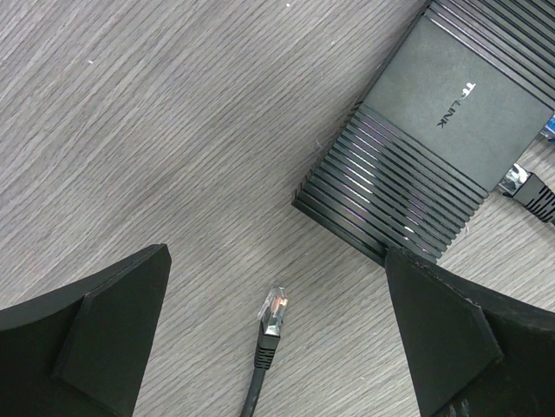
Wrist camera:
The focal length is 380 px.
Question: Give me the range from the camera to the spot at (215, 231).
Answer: ~18.9 centimeters

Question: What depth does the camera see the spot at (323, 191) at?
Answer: ~15.4 centimeters

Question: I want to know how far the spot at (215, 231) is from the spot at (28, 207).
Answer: ~9.9 centimeters

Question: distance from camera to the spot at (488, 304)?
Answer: ~8.6 centimeters

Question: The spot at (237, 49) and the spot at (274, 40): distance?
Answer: ~1.8 centimeters

